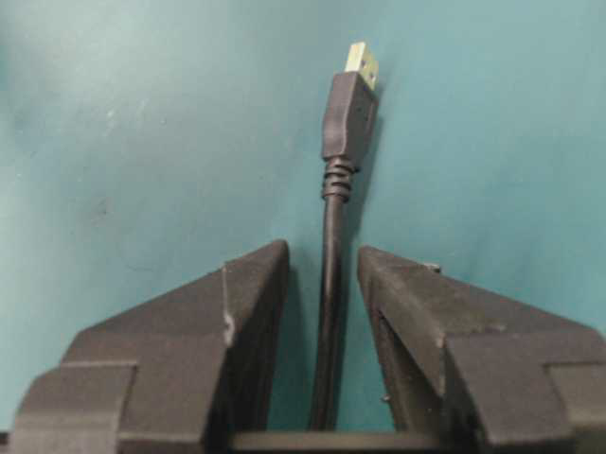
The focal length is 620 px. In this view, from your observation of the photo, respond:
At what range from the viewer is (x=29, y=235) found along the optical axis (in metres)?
0.177

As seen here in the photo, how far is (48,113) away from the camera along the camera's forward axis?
19.3 centimetres

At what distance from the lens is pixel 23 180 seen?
0.183m

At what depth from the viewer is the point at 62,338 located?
0.547ft

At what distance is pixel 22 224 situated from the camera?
7.01 inches

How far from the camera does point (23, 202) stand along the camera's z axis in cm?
18.1

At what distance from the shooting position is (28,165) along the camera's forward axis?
0.185 metres

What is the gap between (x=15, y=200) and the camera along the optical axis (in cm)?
18.1

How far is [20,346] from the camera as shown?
16.4cm
